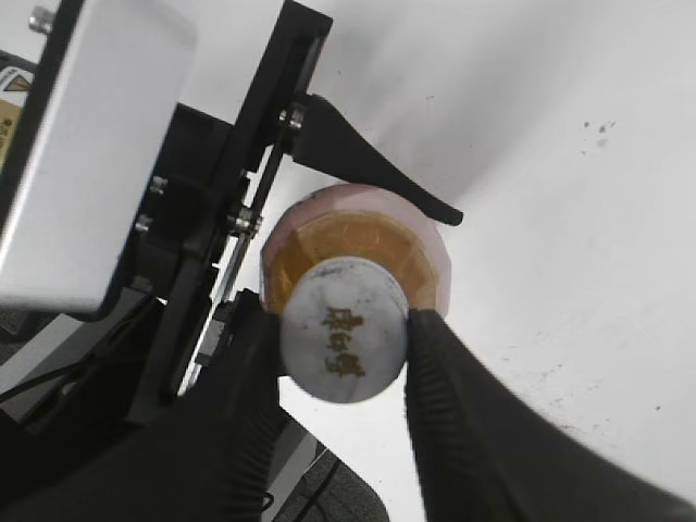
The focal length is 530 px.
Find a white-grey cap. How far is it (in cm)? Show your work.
Position in the image: (346, 309)
Edges: (341, 402), (346, 257)
Size in pixels = √((346 − 341)² + (402 − 257)²) = 145 px
Actual size ≈ 3.1 cm
Depth = focal length × actual size / size in pixels = 530 × 3.1 / 145 = 11.3 cm
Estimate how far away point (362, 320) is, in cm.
11.1
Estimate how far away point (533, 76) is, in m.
0.307
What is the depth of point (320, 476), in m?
1.185
